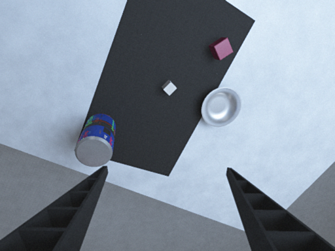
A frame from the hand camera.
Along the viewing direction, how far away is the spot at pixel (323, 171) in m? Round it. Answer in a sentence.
The depth of the spot at pixel (323, 171) is 0.68m.
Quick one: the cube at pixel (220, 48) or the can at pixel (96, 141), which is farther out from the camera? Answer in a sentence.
For the can at pixel (96, 141) versus the cube at pixel (220, 48), the deeper object is the cube.
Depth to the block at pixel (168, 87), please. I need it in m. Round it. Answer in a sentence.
The block at pixel (168, 87) is at a depth of 0.43m.
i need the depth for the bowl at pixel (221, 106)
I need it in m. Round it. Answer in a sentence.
From the viewpoint of this photo, the bowl at pixel (221, 106) is 0.50m away.
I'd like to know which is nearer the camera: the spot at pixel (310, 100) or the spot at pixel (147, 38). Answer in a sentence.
Between the spot at pixel (310, 100) and the spot at pixel (147, 38), the one more in the foreground is the spot at pixel (147, 38).
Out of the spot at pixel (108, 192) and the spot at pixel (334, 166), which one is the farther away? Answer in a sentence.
Of the two, the spot at pixel (108, 192) and the spot at pixel (334, 166), the farther is the spot at pixel (334, 166).
